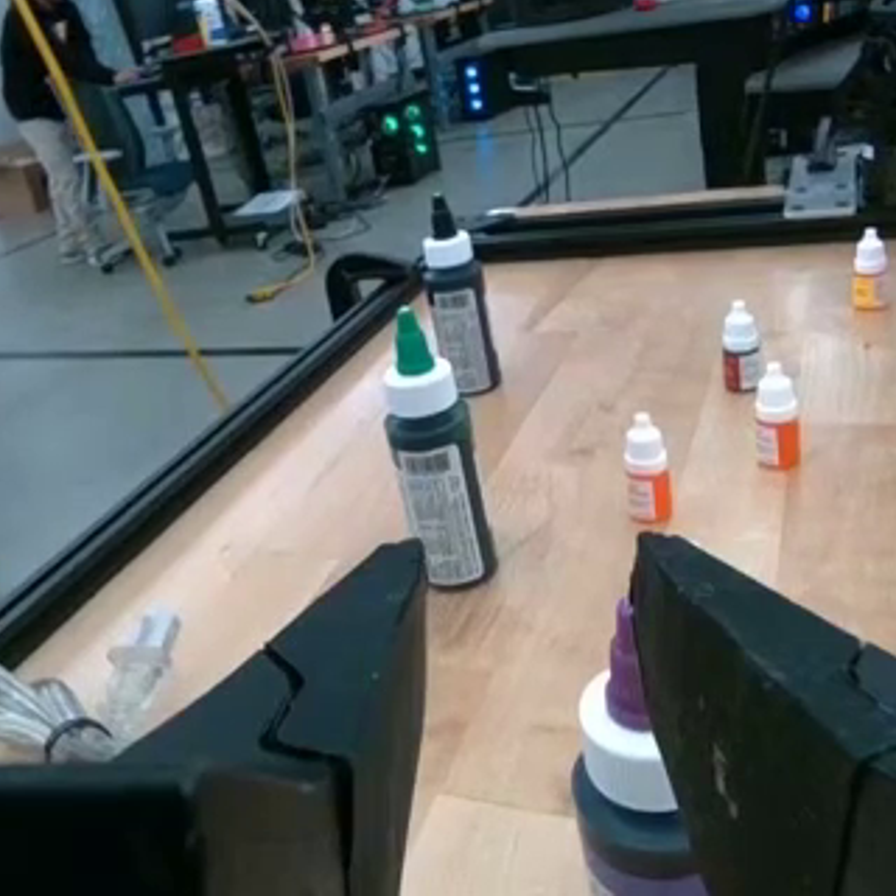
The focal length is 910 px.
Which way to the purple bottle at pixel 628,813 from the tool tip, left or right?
right

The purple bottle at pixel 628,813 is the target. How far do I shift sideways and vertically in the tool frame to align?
Right: 3.5 cm and down: 11.1 cm.

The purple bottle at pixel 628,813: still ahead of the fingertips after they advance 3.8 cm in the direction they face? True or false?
True.

